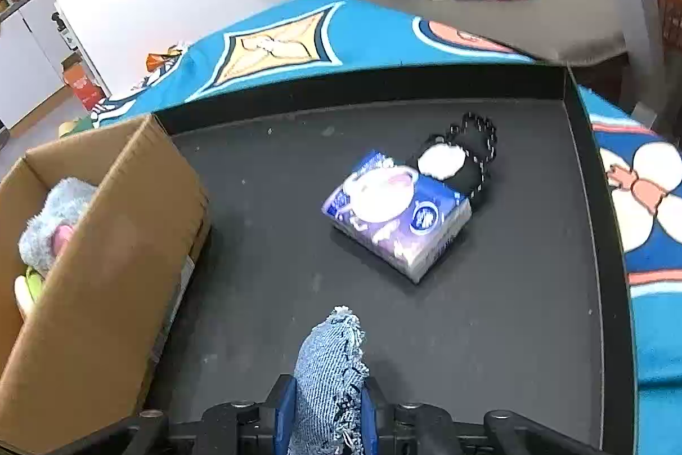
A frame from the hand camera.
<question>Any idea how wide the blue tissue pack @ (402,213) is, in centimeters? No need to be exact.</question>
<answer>A gripper closing on the blue tissue pack @ (402,213) needs an opening of about 5 cm.</answer>
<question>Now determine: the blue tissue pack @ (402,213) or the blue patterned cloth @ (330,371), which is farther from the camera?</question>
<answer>From the camera's viewpoint, the farther of the blue tissue pack @ (402,213) and the blue patterned cloth @ (330,371) is the blue tissue pack.</answer>
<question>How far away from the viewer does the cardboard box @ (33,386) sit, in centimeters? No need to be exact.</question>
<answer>In camera coordinates, the cardboard box @ (33,386) has a depth of 15 cm.</answer>
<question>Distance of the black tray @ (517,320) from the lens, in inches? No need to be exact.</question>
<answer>In camera coordinates, the black tray @ (517,320) has a depth of 8 in.</answer>
